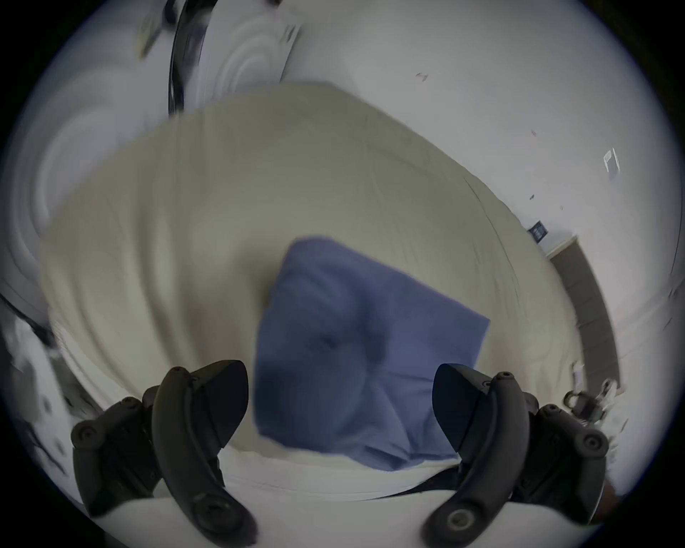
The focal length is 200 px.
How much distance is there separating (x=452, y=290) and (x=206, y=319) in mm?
297

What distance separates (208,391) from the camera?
2.37 inches

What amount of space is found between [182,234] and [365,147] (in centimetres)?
35.6

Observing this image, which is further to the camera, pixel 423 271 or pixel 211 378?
pixel 423 271

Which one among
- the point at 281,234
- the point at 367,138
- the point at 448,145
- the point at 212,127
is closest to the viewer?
the point at 281,234

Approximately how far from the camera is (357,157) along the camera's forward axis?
1.043ft

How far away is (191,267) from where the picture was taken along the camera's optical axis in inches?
5.58

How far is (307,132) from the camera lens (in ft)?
0.983

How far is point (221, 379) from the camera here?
72 millimetres

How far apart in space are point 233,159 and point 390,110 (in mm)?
936

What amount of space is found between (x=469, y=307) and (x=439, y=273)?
74 mm

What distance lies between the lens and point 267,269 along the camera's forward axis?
0.566 feet

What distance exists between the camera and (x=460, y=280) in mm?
286

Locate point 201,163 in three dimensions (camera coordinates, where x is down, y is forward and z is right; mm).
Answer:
(-138, 184, -175)

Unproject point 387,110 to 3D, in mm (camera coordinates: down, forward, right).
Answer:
(-804, 762, 220)

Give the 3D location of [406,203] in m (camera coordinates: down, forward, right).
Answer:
(-0.119, 0.313, 0.106)

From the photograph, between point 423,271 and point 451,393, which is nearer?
point 451,393

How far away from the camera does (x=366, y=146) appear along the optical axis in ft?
1.178

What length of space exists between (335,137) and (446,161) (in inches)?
20.57

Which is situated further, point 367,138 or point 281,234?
point 367,138

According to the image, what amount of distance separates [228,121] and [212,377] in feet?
1.204

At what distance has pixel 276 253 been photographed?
0.597 ft

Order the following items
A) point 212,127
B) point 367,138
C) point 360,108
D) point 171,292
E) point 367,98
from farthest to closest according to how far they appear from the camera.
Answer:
1. point 367,98
2. point 360,108
3. point 367,138
4. point 212,127
5. point 171,292
